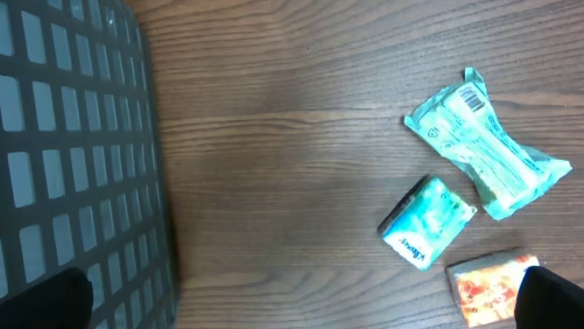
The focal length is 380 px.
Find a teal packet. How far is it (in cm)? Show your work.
Position in the image: (513, 172)
Endpoints: (439, 92), (537, 197)
Apparent size = √((537 − 439)² + (197 − 92)²) = 144 px
Real size ≈ 12.2 cm
Depth = focal length × real size / apparent size = 380 × 12.2 / 144 = 32.2 cm
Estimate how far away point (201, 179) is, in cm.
39.1
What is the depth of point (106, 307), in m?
0.091
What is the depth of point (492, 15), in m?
0.347
